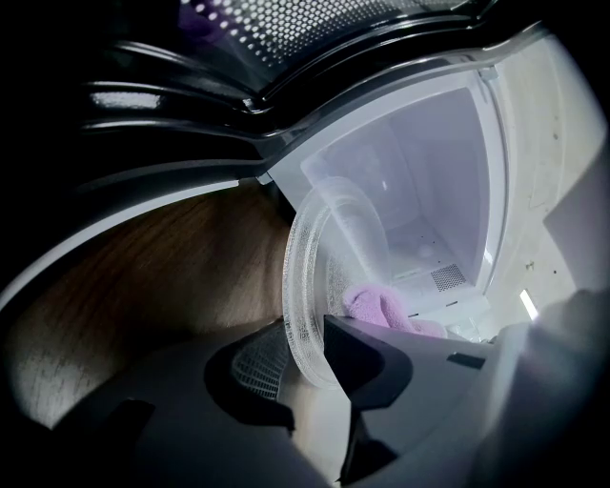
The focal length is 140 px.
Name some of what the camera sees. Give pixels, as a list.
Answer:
- round clear glass turntable plate (335,239)

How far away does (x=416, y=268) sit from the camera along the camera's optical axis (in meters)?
0.257

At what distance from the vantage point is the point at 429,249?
0.264 meters

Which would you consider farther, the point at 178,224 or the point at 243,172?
the point at 243,172

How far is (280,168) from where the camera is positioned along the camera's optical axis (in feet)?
0.411

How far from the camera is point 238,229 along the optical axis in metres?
0.103

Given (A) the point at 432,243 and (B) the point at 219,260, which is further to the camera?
(A) the point at 432,243

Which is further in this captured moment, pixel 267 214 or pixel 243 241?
pixel 267 214

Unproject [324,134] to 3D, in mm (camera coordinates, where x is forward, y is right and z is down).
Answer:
(98, 16, -90)

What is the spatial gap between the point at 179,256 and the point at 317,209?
0.105 meters

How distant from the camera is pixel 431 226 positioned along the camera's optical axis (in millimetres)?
299

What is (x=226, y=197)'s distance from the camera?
0.327ft

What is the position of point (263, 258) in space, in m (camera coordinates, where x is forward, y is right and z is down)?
(0.116, -0.034, 0.010)

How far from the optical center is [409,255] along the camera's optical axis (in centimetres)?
29.0

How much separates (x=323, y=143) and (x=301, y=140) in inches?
0.92

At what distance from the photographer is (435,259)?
240mm

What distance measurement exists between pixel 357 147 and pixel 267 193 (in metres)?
0.295

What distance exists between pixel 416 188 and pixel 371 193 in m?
0.120
